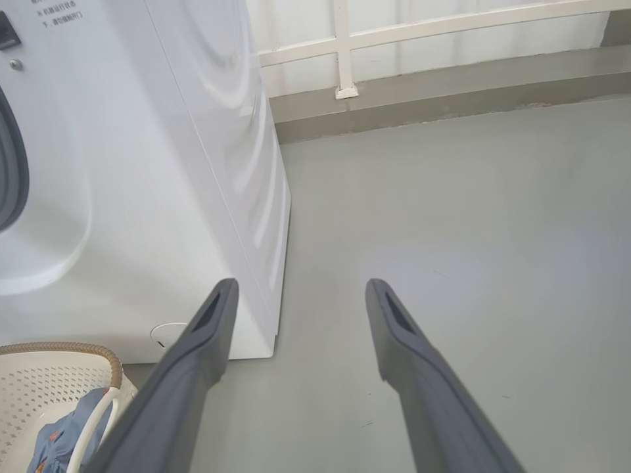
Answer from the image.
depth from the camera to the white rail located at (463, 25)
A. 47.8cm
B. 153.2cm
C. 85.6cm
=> C
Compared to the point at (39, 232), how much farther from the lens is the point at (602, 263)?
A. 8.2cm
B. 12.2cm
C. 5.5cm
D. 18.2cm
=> D
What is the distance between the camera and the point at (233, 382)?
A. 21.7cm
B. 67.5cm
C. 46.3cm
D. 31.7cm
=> C
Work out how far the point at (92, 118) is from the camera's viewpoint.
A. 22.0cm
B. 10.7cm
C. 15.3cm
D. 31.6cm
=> A
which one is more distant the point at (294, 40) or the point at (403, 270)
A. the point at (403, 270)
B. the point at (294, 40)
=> B
